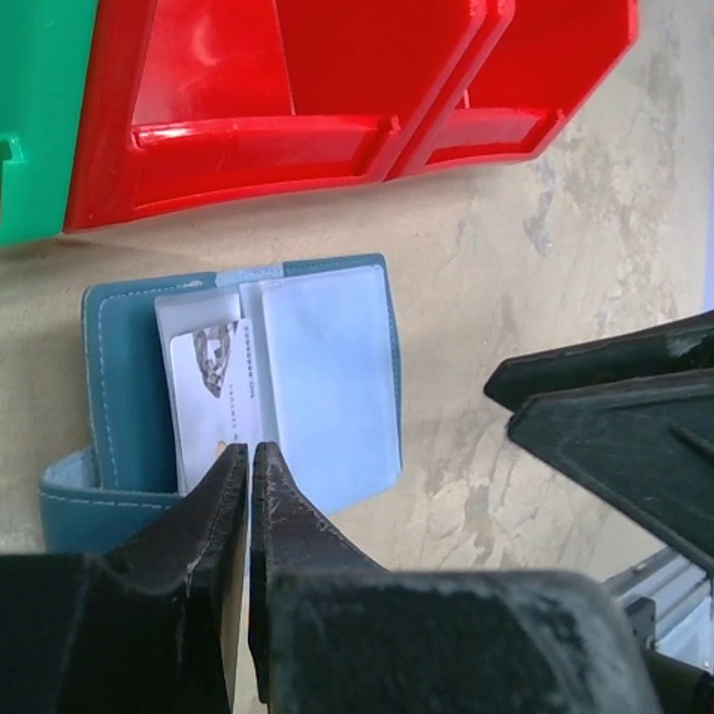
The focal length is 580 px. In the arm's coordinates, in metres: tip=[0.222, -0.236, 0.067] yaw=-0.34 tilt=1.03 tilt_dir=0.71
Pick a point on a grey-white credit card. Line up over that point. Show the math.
Grey-white credit card: pixel (202, 389)
Going straight down, the gripper lands at: (183, 443)
Gap right in the picture ≈ 0.008 m
Gap up in the picture ≈ 0.017 m
Picture right, in the arm's axes = (cos(yaw), sin(yaw)) = (cos(-0.34), sin(-0.34)) = (0.943, -0.333)
Picture up, in the arm's axes = (-sin(yaw), cos(yaw)) = (0.333, 0.943)
Move = gap right × picture right + gap up × picture up = 0.008 × (0.943, -0.333) + 0.017 × (0.333, 0.943) = (0.013, 0.013) m
Target = tip + move = (0.222, -0.236) + (0.013, 0.013) = (0.235, -0.223) m
Distance to move = √(0.013² + 0.013²) = 0.018 m
Lined up before moving (within 0.02 m)? 0.018 < 0.02, so yes
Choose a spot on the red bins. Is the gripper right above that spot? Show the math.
Red bins: pixel (277, 102)
Going straight down, the gripper lands at: (183, 443)
Gap right in the picture ≈ 0.046 m
Gap up in the picture ≈ 0.121 m
Picture right, in the arm's axes = (cos(yaw), sin(yaw)) = (cos(-0.34), sin(-0.34)) = (0.943, -0.333)
Picture up, in the arm's axes = (-sin(yaw), cos(yaw)) = (0.333, 0.943)
Move = gap right × picture right + gap up × picture up = 0.046 × (0.943, -0.333) + 0.121 × (0.333, 0.943) = (0.084, 0.099) m
Target = tip + move = (0.222, -0.236) + (0.084, 0.099) = (0.306, -0.137) m
Distance to move = √(0.084² + 0.099²) = 0.130 m
Lined up (within 0.02 m)? 0.130 ≥ 0.02, so no
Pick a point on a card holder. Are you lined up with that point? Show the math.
Card holder: pixel (324, 383)
Going straight down, the gripper lands at: (183, 443)
Gap right in the picture ≈ 0.066 m
Gap up in the picture ≈ 0.017 m
Picture right, in the arm's axes = (cos(yaw), sin(yaw)) = (cos(-0.34), sin(-0.34)) = (0.943, -0.333)
Picture up, in the arm's axes = (-sin(yaw), cos(yaw)) = (0.333, 0.943)
Move = gap right × picture right + gap up × picture up = 0.066 × (0.943, -0.333) + 0.017 × (0.333, 0.943) = (0.068, -0.006) m
Target = tip + move = (0.222, -0.236) + (0.068, -0.006) = (0.290, -0.242) m
Distance to move = √(0.068² + (-0.006)²) = 0.068 m
Lined up (within 0.02 m)? 0.068 ≥ 0.02, so no
